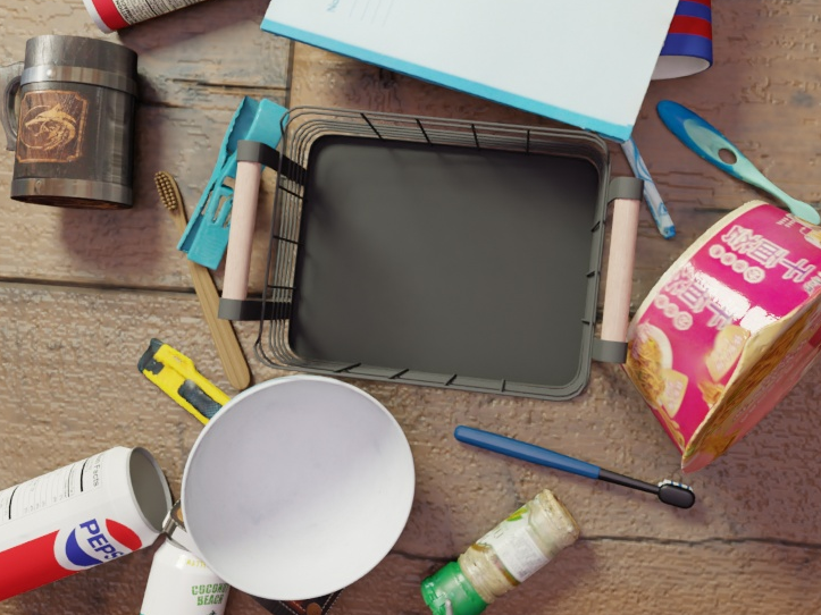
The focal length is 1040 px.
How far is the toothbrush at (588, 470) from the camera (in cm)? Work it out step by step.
Edge pixels: (455, 427), (696, 500)
True size parallel to the image plane ~ 17.1 cm
Apparent size = sqrt((696 - 455)**2 + (500 - 427)**2) = 252 px
Distance = focal length * true size / apparent size = 1040 * 17.1 / 252 = 70.6 cm
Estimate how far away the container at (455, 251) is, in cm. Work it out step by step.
Edge pixels: (229, 235), (632, 273)
True size parallel to the image plane ~ 25.9 cm
Apparent size = sqrt((632 - 229)**2 + (273 - 235)**2) = 405 px
Distance = focal length * true size / apparent size = 1040 * 25.9 / 405 = 66.5 cm
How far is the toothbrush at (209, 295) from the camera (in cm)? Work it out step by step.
Edge pixels: (163, 171), (244, 388)
True size parallel to the image plane ~ 16.5 cm
Apparent size = sqrt((244 - 163)**2 + (388 - 171)**2) = 232 px
Distance = focal length * true size / apparent size = 1040 * 16.5 / 232 = 74.0 cm
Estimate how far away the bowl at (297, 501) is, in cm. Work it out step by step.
Edge pixels: (181, 487), (415, 487)
True size parallel to the image plane ~ 15.2 cm
Apparent size = 415 - 181 = 234 px
Distance = focal length * true size / apparent size = 1040 * 15.2 / 234 = 67.6 cm
